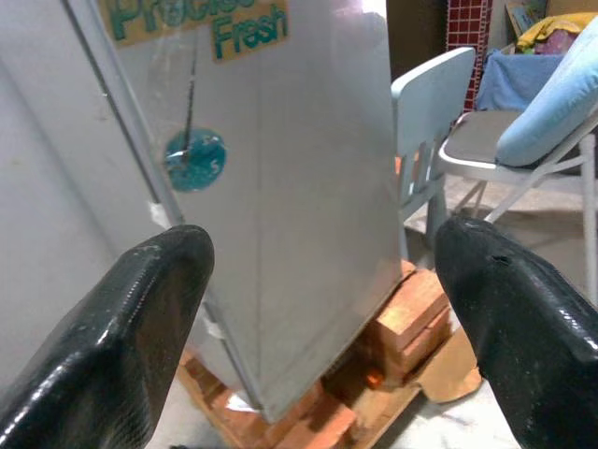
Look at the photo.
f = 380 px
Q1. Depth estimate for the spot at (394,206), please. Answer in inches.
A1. Somewhere near 31.0 inches.

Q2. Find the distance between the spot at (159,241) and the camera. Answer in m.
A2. Close to 0.082 metres.

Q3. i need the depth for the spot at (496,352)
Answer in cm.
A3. About 7.5 centimetres from the camera.

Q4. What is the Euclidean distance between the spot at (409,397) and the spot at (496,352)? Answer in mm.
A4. That's roughly 822 millimetres.

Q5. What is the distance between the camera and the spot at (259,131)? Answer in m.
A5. Depth: 0.457 metres.

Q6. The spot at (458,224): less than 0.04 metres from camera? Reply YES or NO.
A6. NO

